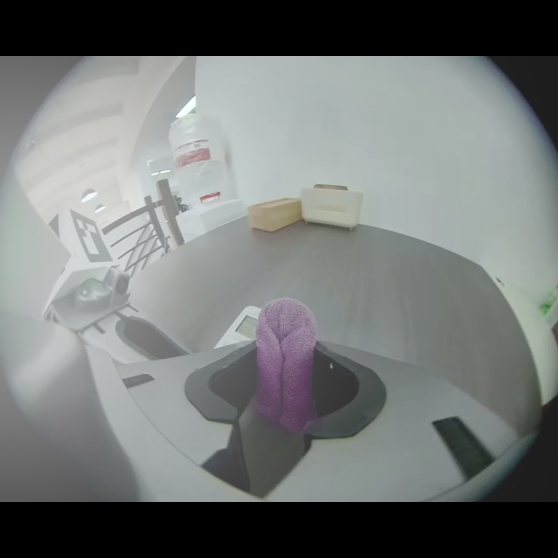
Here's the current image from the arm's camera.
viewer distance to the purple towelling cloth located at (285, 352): 9 centimetres
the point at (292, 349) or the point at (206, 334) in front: the point at (292, 349)
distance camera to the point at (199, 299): 21 centimetres
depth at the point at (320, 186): 37 centimetres
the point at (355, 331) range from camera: 15 centimetres
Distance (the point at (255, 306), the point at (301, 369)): 13 centimetres
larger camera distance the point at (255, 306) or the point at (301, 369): the point at (255, 306)
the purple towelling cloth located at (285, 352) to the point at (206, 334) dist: 13 centimetres
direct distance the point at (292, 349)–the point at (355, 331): 11 centimetres
